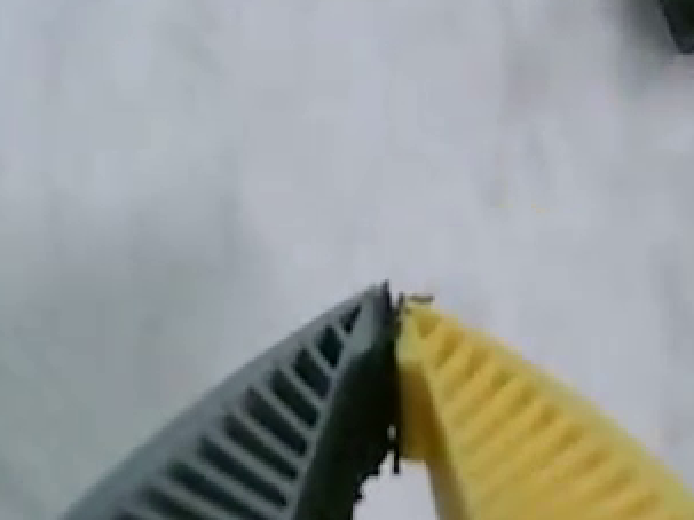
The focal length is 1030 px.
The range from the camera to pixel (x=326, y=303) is 18.1 centimeters.
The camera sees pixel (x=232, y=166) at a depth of 18.8 centimeters.
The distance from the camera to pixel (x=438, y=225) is 18.2 centimeters.
